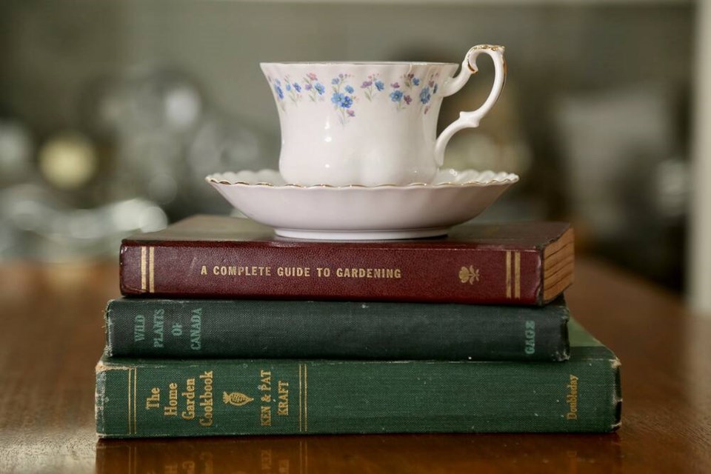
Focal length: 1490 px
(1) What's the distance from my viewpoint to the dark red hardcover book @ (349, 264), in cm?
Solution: It's 66.5cm away.
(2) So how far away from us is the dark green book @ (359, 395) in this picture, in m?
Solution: About 0.666m.
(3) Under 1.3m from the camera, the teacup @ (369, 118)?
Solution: yes
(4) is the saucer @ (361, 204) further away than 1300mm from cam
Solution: no
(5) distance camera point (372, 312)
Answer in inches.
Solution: I'd estimate 26.1in.
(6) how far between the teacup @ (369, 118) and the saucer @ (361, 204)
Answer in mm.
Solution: Around 53mm.
